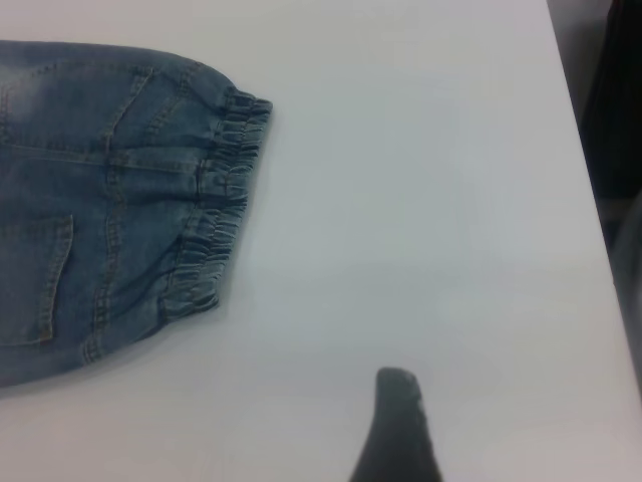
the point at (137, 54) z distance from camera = 587 mm
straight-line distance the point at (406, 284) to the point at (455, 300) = 36 mm
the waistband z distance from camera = 492 mm
